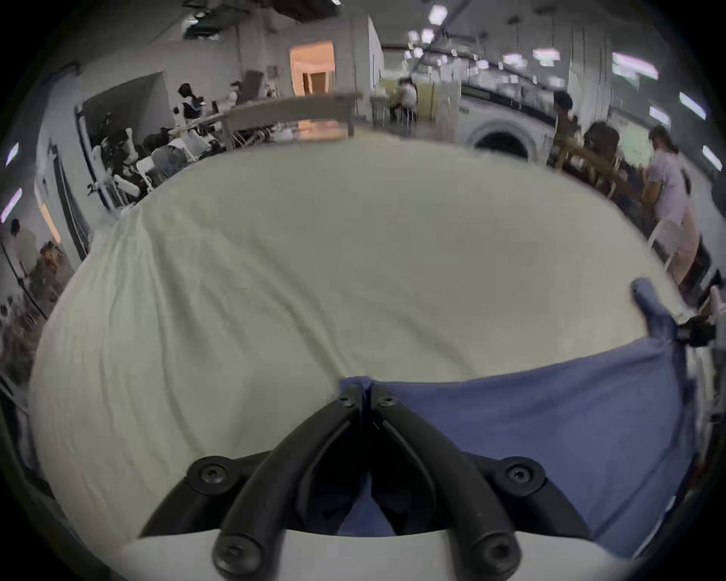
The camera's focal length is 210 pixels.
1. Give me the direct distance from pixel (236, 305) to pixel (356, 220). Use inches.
6.5 inches.
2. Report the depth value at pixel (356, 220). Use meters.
0.254 meters.
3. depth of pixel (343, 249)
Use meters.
0.216 meters.
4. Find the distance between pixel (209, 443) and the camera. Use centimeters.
9.6 centimeters.
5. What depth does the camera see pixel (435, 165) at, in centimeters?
43.2 centimeters.
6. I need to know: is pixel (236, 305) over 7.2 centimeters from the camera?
Yes.
